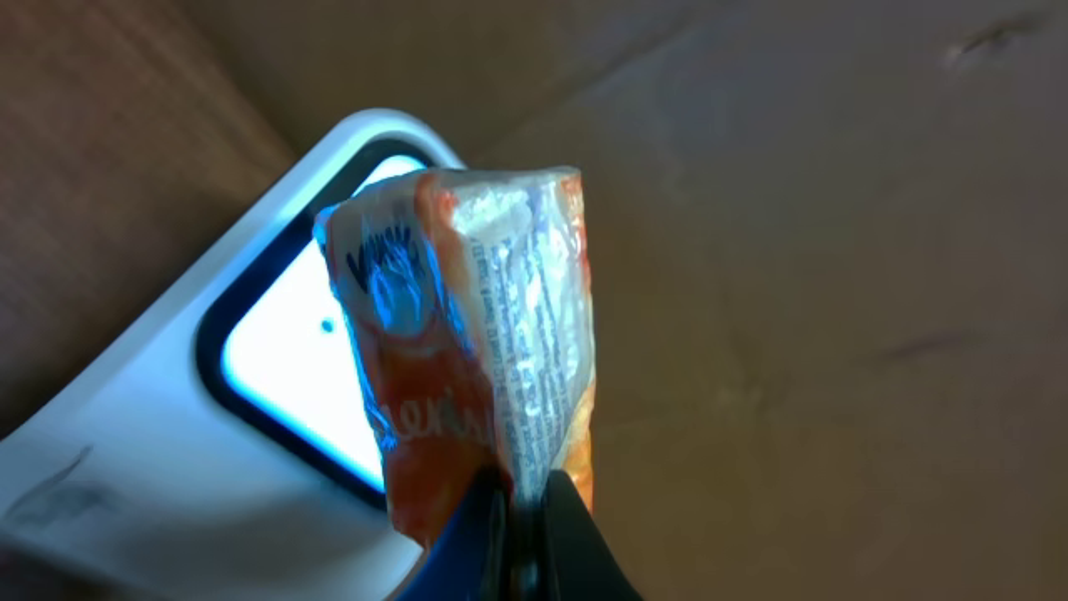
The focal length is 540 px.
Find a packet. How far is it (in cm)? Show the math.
Pixel: (454, 244)
Edge pixels: (439, 170), (518, 504)
Apparent size = √((518 − 439)² + (504 − 170)²) = 343 px
Physical size ≈ 5.1 cm
Depth = focal length × physical size / apparent size = 540 × 5.1 / 343 = 8.0 cm
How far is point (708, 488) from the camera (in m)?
0.267
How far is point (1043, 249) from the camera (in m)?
0.168
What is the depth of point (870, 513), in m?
0.245
